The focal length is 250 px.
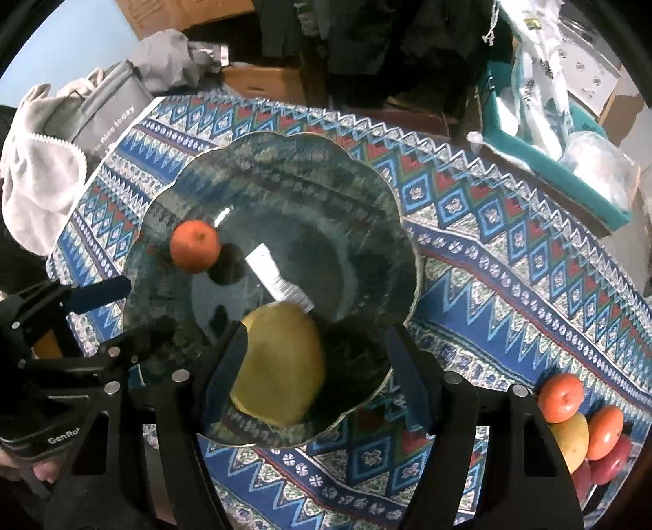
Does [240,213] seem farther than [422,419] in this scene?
Yes

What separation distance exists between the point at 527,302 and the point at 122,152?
1.850ft

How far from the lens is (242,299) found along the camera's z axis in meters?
0.210

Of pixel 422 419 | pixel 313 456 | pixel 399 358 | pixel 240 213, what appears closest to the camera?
pixel 422 419

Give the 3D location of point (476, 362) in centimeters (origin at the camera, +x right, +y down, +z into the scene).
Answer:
(11.9, 7.2, 14.6)

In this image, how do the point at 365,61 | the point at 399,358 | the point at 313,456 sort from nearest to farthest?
the point at 399,358, the point at 313,456, the point at 365,61

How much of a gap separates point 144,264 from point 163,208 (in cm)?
6.0

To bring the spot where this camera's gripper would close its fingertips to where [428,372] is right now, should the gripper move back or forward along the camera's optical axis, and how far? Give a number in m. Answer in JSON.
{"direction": "back", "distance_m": 0.055}

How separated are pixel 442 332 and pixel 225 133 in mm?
311

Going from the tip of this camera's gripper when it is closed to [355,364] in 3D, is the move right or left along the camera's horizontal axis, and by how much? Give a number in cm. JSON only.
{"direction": "right", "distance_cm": 2.8}

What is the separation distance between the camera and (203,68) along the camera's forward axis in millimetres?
527

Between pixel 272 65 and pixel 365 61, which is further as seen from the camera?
pixel 272 65

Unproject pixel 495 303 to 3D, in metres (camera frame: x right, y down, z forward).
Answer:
(0.139, 0.031, 0.156)

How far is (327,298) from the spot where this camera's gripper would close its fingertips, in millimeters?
66

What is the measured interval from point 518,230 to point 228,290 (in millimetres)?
263

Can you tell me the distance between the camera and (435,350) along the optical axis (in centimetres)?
15.0

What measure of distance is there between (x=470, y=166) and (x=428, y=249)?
101mm

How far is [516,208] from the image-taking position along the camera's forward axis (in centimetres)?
16.7

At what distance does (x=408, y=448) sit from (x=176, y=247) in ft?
0.778

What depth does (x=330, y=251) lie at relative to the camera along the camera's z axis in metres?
0.206

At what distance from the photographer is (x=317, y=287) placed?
19.9 centimetres

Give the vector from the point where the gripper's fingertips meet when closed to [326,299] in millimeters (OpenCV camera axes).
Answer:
(8, -9, 65)

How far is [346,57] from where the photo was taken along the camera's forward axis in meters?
0.322

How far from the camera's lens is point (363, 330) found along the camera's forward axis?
6.96 inches

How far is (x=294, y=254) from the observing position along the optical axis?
0.213m

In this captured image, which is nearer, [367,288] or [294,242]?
[367,288]

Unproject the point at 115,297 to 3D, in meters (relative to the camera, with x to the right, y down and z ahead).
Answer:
(-0.153, 0.025, 0.147)
